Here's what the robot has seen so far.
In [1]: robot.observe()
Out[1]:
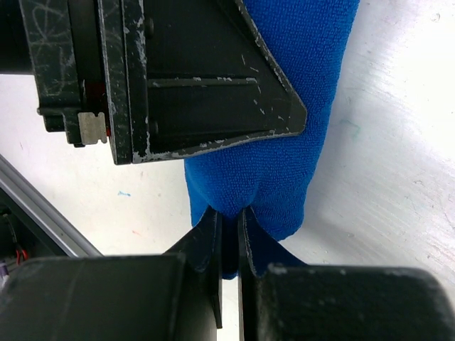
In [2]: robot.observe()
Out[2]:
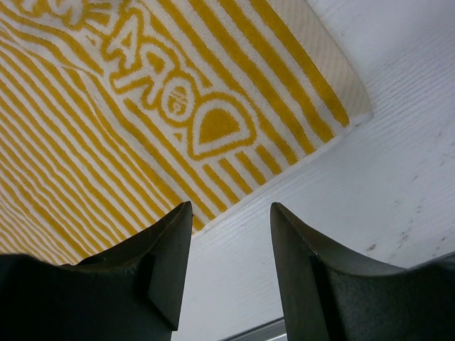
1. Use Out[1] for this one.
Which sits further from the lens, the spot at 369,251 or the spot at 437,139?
spot at 369,251
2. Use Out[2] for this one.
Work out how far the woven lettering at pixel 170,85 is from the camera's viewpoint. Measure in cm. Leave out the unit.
22.2
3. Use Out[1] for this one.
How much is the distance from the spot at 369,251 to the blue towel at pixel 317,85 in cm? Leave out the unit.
10.3
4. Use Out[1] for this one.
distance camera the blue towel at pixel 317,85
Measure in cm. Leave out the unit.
13.1
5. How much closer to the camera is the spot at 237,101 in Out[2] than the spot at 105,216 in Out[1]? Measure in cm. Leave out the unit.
6.3
